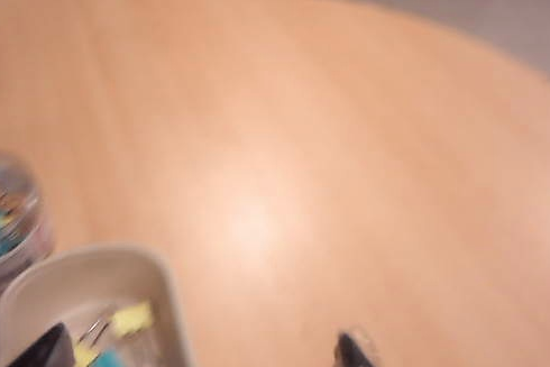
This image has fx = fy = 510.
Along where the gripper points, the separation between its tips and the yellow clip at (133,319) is 17.8cm.
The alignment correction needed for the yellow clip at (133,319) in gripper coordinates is 7.6cm left and 21.4cm down.
